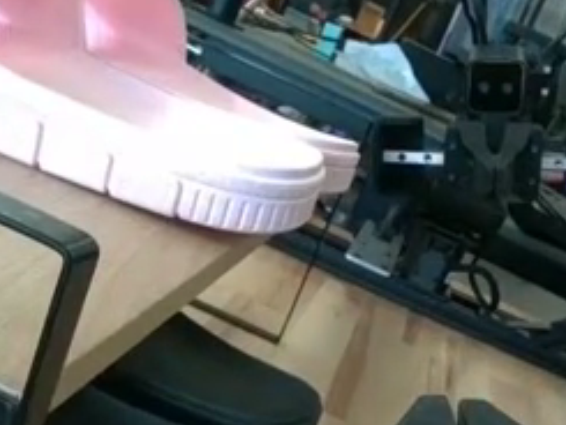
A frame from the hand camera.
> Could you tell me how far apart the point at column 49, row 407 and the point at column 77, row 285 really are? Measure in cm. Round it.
3 cm
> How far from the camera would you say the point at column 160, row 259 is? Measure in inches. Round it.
10 in
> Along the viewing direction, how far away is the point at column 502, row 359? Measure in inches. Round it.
26 in
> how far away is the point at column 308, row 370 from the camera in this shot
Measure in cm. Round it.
52 cm
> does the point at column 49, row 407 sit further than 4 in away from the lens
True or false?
true
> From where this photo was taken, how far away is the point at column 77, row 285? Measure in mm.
140 mm
